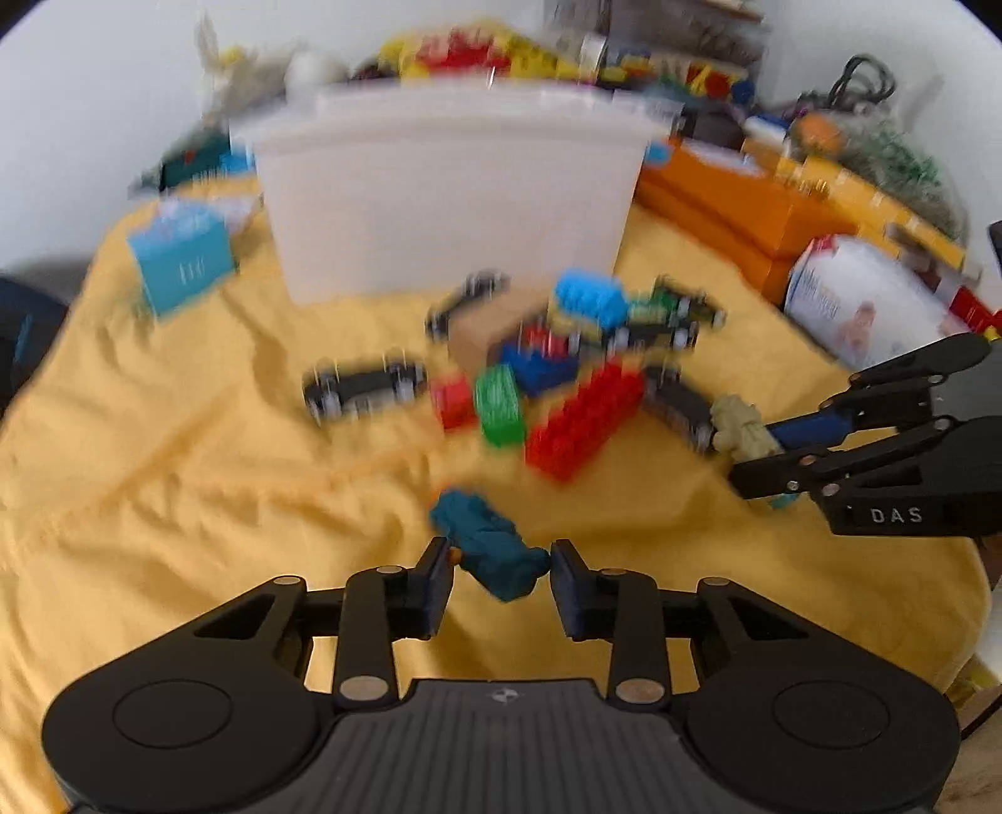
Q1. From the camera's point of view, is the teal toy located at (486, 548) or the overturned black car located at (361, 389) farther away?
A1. overturned black car

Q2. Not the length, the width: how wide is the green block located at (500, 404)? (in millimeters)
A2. 21

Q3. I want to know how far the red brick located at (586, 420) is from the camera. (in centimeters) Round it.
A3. 21

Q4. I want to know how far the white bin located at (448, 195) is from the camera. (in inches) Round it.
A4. 10

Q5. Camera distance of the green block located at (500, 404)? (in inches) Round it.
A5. 8

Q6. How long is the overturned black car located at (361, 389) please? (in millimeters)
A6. 64

